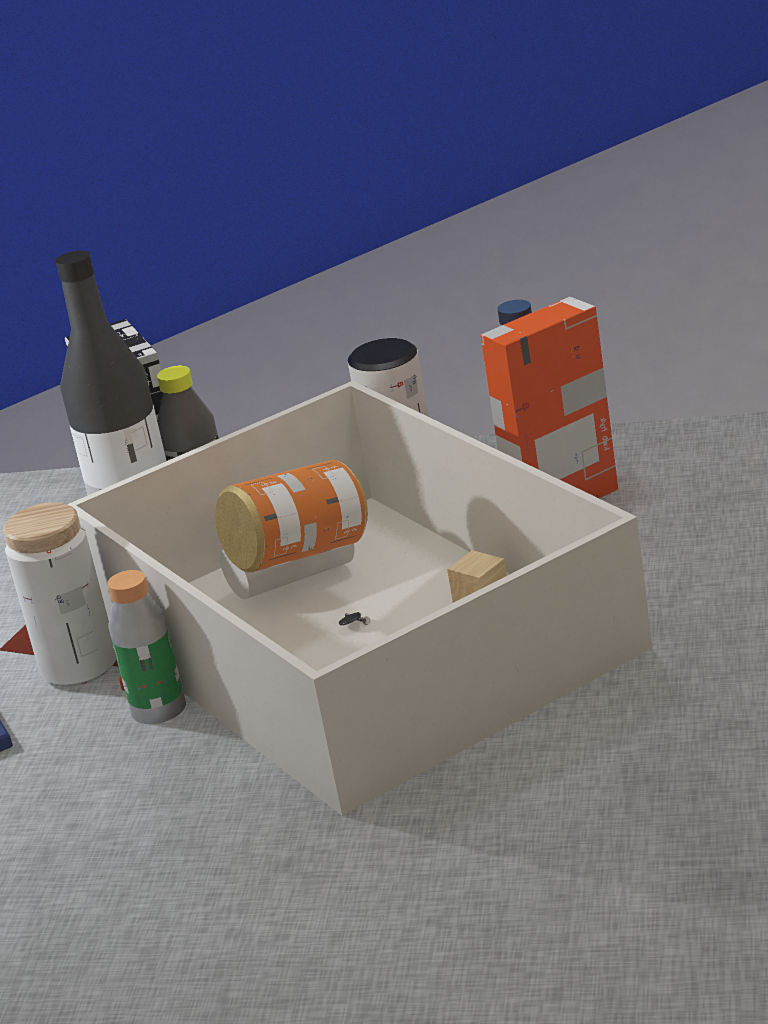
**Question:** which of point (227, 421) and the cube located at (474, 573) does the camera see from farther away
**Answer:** point (227, 421)

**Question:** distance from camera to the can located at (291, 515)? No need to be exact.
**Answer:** 1.7 m

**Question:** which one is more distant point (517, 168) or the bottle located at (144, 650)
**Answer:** point (517, 168)

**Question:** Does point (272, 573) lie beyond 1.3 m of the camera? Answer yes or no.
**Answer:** yes

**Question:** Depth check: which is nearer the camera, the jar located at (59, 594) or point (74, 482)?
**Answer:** the jar located at (59, 594)

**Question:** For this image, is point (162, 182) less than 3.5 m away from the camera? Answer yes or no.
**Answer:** no

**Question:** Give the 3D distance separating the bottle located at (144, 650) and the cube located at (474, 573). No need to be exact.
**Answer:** 0.3 m

